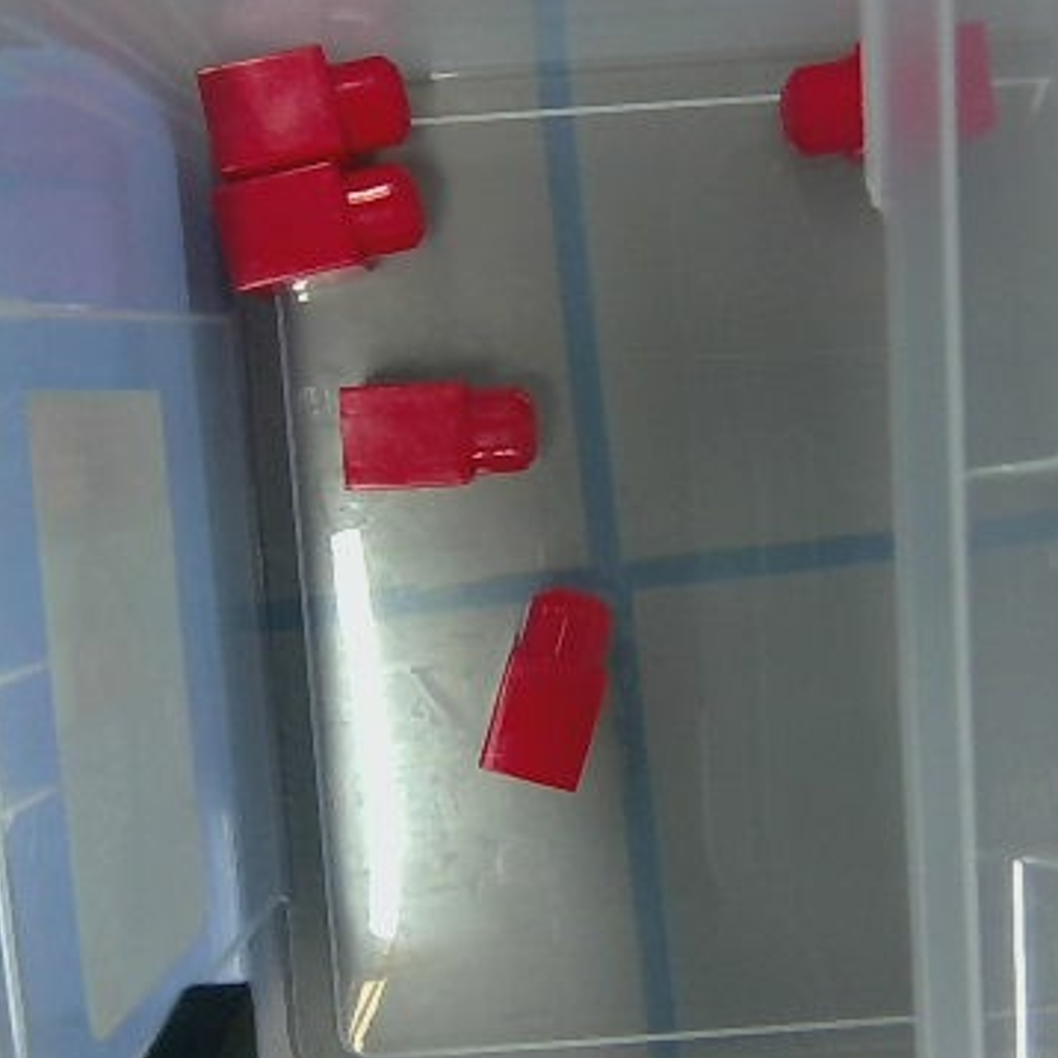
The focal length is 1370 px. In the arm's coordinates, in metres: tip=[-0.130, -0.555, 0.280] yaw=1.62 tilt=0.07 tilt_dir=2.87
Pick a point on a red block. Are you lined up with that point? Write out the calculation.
Red block: at (548, 701)
Where the gripper would land: (592, 662)
Error right in the picture ≈ -0.014 m
Error up in the picture ≈ -0.011 m
Picture right, in the arm's axes = (cos(yaw), sin(yaw)) = (cos(1.62), sin(1.62)) = (-0.049, 0.999)
Picture up, in the arm's axes = (-sin(yaw), cos(yaw)) = (-0.999, -0.049)
Move = error right × picture right + error up × picture up = -0.014 × (-0.049, 0.999) + (-0.011) × (-0.999, -0.049) = (0.012, -0.013) m
Target = tip + move = (-0.130, -0.555) + (0.012, -0.013) = (-0.118, -0.568) m
Distance to move = √(0.012² + (-0.013)²) = 0.018 m
Lined up (within 0.02 m)? 0.018 < 0.02, so yes
